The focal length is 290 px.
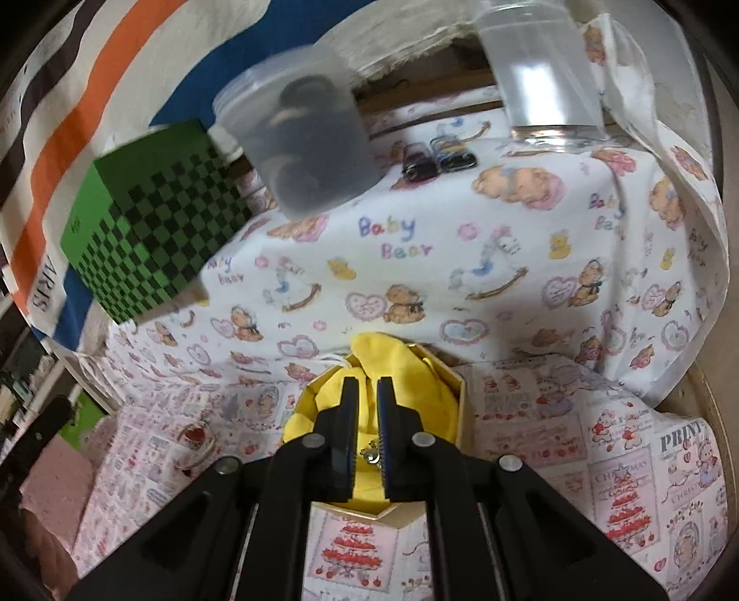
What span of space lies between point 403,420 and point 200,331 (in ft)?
0.751

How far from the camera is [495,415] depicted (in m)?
0.170

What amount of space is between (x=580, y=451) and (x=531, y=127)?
0.216 meters

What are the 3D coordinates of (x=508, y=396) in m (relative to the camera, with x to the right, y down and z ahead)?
(0.100, 0.060, 0.178)

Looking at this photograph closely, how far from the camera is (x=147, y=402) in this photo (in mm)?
359

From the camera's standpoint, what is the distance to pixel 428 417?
0.163 metres

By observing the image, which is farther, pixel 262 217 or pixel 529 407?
pixel 262 217

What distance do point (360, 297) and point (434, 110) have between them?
0.552 feet

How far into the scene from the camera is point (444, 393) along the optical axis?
171 millimetres

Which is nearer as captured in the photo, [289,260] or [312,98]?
[312,98]

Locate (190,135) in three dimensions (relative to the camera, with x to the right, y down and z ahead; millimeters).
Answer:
(-169, -168, 191)

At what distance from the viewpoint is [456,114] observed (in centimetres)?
18.5

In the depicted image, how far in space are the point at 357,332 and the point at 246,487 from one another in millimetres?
151

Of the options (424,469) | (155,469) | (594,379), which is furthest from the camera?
(155,469)

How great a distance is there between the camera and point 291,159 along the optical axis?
0.149 meters

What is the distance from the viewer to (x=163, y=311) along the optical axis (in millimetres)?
235

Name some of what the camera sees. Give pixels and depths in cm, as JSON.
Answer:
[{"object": "cream hexagonal box", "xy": [467, 407], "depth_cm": 15.0}, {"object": "red-stoned trinket", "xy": [194, 435], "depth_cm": 25.8}, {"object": "yellow cloth", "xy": [397, 365], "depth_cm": 18.8}]

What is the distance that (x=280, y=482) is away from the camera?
2.40 inches
